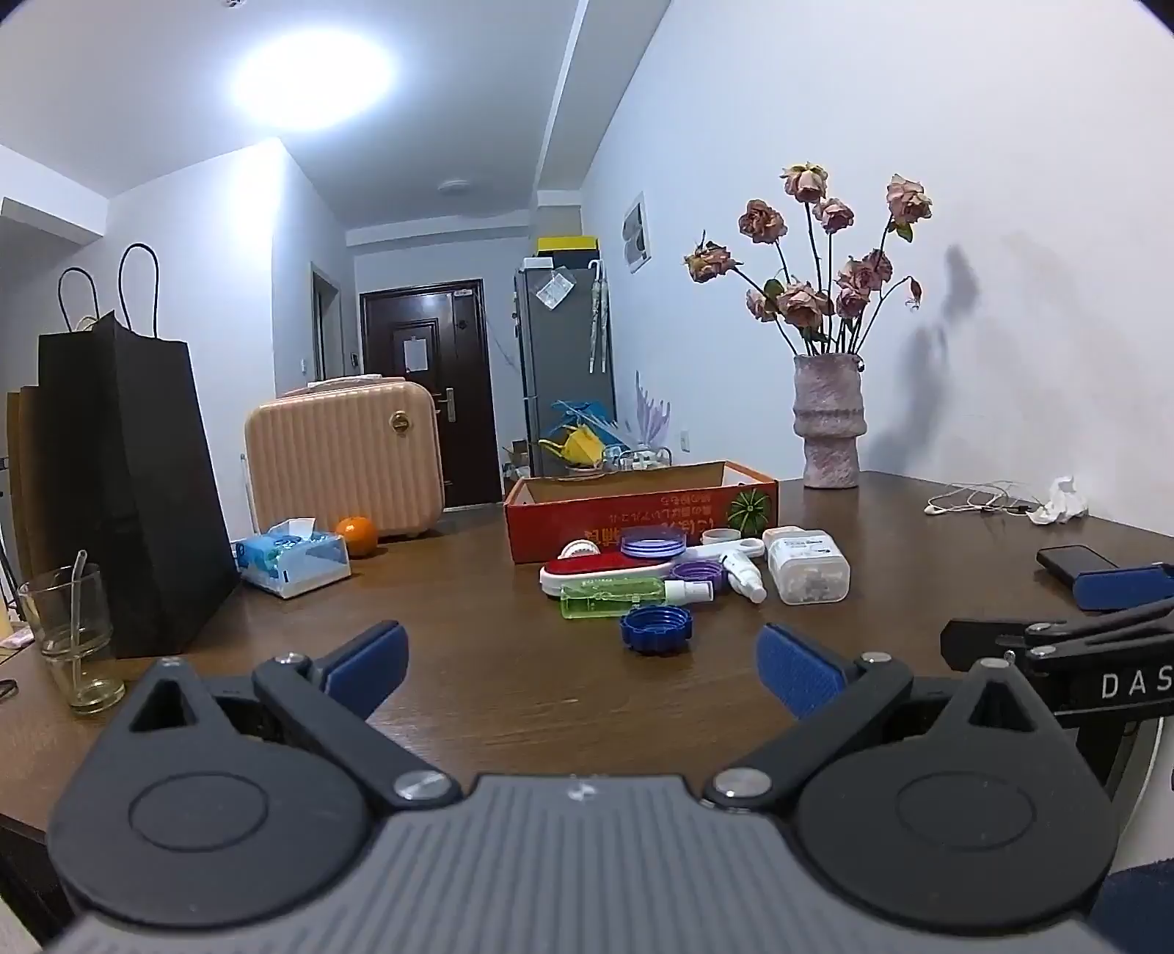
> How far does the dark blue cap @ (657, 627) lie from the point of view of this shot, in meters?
0.400 meters
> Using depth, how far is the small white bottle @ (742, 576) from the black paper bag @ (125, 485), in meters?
0.569 meters
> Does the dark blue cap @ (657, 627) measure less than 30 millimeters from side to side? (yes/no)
no
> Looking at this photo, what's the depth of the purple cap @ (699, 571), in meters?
0.500 meters
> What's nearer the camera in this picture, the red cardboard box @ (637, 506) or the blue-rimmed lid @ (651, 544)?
the blue-rimmed lid
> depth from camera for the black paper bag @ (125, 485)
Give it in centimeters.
36.6 centimeters
